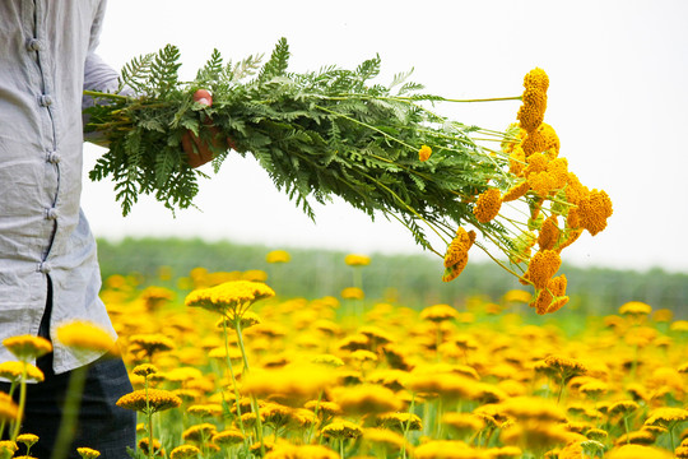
Give me the depth of the yellow flower at pixel x=229, y=296. [feet]
Maybe 4.5 feet.
Depth estimate for the bundle of stems at pixel x=308, y=142, please. [feet]
5.2 feet.
How far does the spot at x=29, y=149 lie from the point of view of this shot? [feet]
About 4.8 feet from the camera.
How far into the scene is the spot at x=71, y=17, counting from the camera? [feet]
Looks like 5.0 feet.
